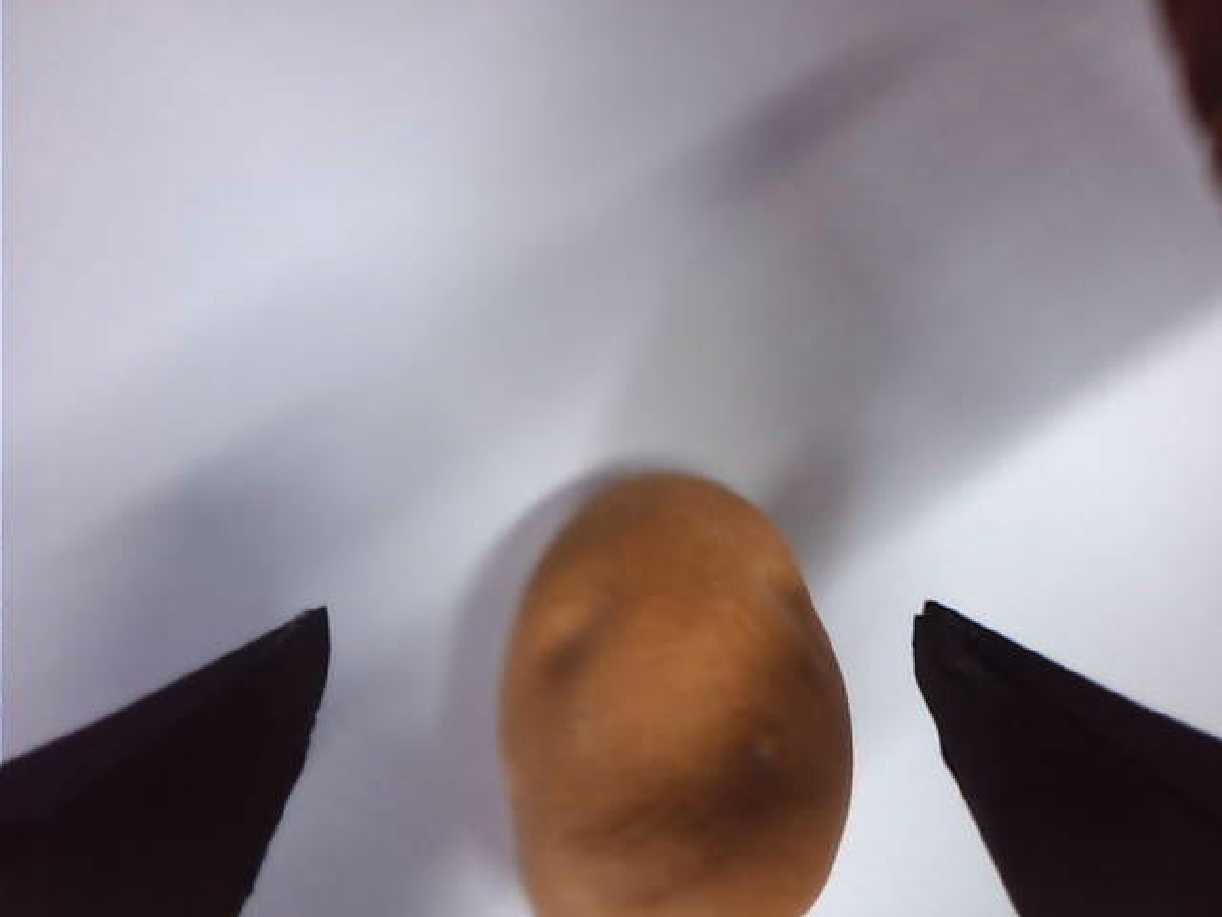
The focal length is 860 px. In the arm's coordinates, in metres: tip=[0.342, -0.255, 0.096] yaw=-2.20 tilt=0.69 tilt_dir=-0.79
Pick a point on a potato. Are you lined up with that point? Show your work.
Potato: at (673, 698)
Going straight down, the gripper lands at: (608, 652)
Error right in the picture ≈ 0.011 m
Error up in the picture ≈ -0.008 m
Picture right, in the arm's axes = (cos(yaw), sin(yaw)) = (cos(-2.20), sin(-2.20)) = (-0.589, -0.808)
Picture up, in the arm's axes = (-sin(yaw), cos(yaw)) = (0.808, -0.589)
Move = error right × picture right + error up × picture up = 0.011 × (-0.589, -0.808) + (-0.008) × (0.808, -0.589) = (-0.013, -0.004) m
Target = tip + move = (0.342, -0.255) + (-0.013, -0.004) = (0.329, -0.259) m
Distance to move = √((-0.013)² + (-0.004)²) = 0.014 m
Lined up (within 0.02 m)? 0.014 < 0.02, so yes
